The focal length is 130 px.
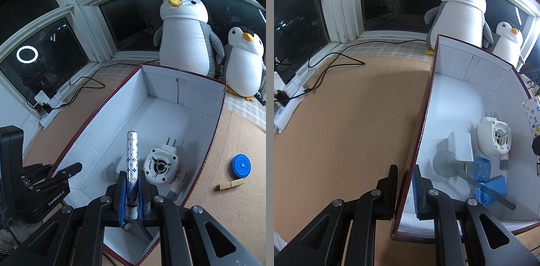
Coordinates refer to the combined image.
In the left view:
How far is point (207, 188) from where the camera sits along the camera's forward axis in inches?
7.32

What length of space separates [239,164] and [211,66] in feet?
0.88

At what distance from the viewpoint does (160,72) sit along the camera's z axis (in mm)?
251

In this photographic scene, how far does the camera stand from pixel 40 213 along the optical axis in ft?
0.30

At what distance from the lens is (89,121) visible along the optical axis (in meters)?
0.21

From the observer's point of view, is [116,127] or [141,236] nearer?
[141,236]

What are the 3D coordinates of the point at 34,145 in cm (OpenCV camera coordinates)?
(-38.9, 4.2, 38.4)

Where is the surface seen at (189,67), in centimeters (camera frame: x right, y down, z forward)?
(15.1, -17.9, 28.5)

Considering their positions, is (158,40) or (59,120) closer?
(158,40)

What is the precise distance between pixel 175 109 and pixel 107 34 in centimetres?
50.1

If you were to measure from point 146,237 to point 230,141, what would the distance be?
25.6 centimetres

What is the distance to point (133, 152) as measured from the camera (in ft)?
0.39

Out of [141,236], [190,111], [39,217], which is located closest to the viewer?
[39,217]

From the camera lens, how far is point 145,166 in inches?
7.59

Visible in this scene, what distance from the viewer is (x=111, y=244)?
4.25 inches

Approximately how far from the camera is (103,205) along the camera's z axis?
0.07 m

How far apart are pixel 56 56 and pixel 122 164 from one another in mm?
550
